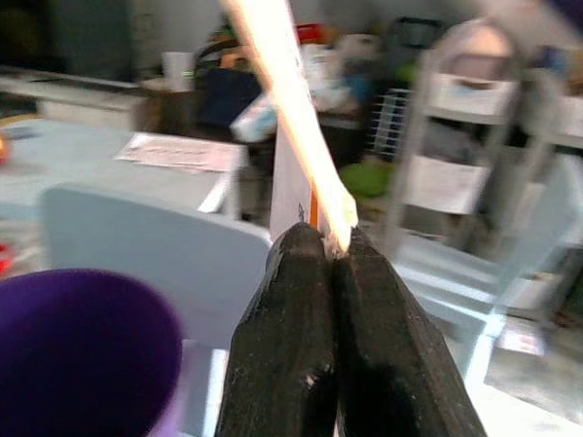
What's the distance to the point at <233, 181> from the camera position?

1077mm

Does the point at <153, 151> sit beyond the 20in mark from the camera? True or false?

True

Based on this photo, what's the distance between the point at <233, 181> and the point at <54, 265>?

532mm

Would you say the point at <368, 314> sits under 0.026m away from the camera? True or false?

False

